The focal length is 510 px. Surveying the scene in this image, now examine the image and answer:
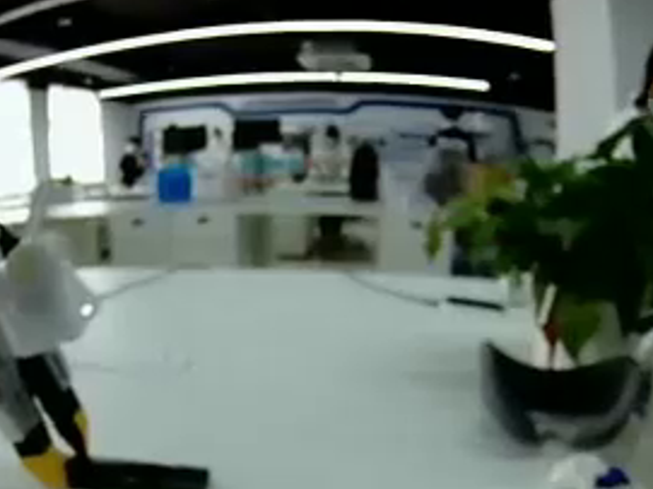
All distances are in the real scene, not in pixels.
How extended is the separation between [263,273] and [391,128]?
4562 mm

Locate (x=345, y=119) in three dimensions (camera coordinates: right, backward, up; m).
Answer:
(0.228, -5.410, 1.363)

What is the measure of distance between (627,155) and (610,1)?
274.5 cm

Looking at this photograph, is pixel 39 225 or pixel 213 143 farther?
pixel 213 143

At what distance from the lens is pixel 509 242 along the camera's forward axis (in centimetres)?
53.1

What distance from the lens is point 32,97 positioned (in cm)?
497.6

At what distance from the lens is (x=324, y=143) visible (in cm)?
523.5

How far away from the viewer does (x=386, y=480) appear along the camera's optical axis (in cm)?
38.7

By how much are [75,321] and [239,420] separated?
0.229 m

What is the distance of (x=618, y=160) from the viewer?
1.523 ft

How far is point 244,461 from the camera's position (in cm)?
40.6

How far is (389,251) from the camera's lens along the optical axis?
2.844 meters

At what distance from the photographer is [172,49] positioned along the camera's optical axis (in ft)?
17.156

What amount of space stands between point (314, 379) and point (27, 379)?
1.082 ft

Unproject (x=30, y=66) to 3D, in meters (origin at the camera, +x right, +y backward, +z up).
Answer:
(-3.046, -4.607, 2.100)

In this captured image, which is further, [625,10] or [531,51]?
[531,51]

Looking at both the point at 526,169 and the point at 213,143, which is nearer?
the point at 526,169

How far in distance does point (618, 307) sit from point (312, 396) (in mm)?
340

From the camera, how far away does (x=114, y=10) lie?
4101 mm

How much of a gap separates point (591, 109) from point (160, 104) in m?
4.300

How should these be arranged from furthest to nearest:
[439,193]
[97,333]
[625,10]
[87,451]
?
[439,193] > [625,10] > [97,333] > [87,451]

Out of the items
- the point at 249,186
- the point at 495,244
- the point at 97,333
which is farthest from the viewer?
the point at 249,186

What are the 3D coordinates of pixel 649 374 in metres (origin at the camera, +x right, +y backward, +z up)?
(0.321, -0.416, -0.107)
